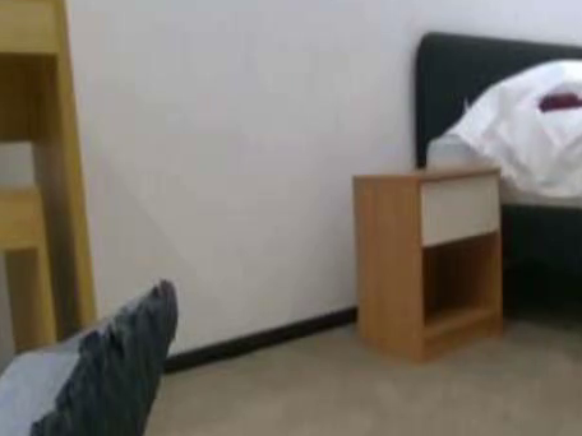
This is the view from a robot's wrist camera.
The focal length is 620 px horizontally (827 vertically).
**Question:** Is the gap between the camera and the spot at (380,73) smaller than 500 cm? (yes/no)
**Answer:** yes

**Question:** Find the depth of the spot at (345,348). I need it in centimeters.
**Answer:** 211.9 cm

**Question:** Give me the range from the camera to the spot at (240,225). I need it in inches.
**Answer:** 85.7 in

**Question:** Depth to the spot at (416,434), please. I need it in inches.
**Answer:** 56.2 in

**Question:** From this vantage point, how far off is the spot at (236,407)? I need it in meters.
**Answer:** 1.718 m

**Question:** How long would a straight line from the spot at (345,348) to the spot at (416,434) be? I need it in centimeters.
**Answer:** 70.1 cm

